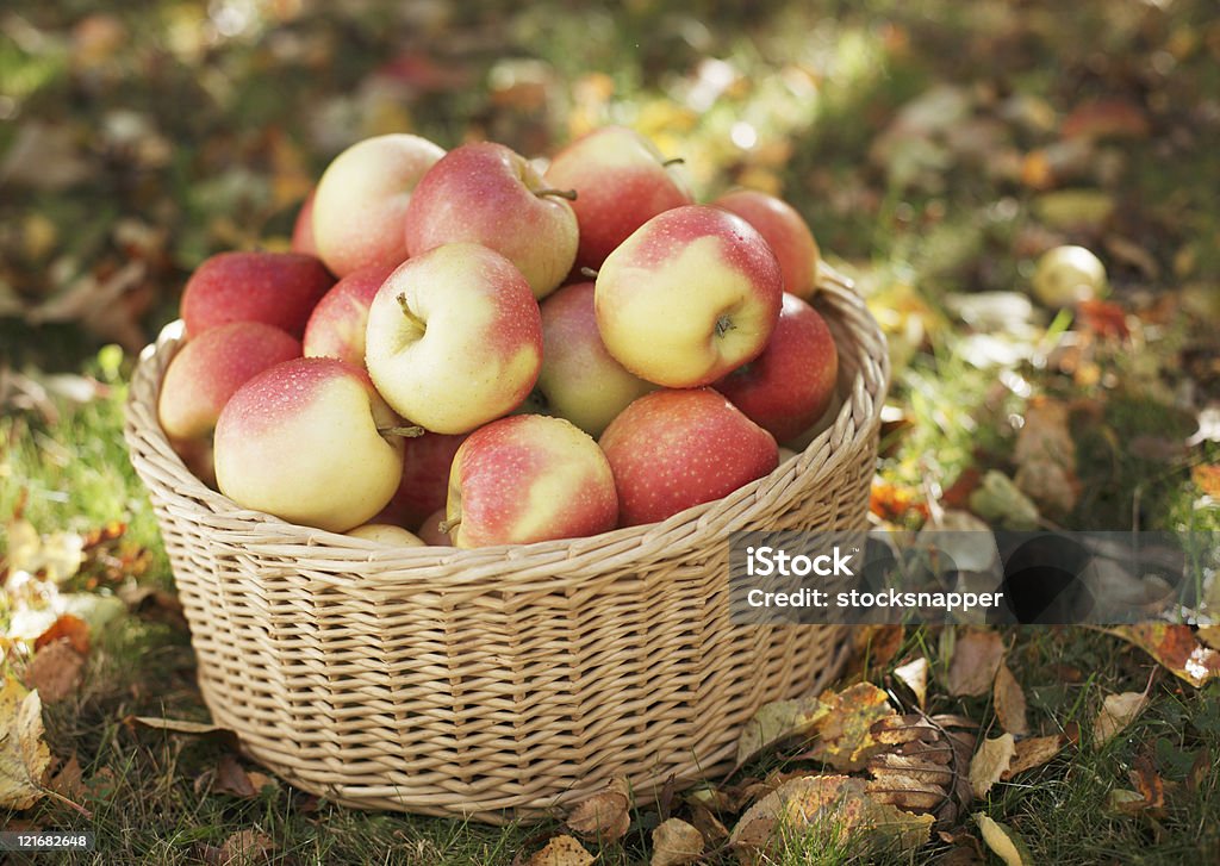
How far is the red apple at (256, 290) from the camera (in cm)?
142.4
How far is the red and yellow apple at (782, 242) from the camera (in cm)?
144.1
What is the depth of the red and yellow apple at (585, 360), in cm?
136.9
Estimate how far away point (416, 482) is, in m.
1.362
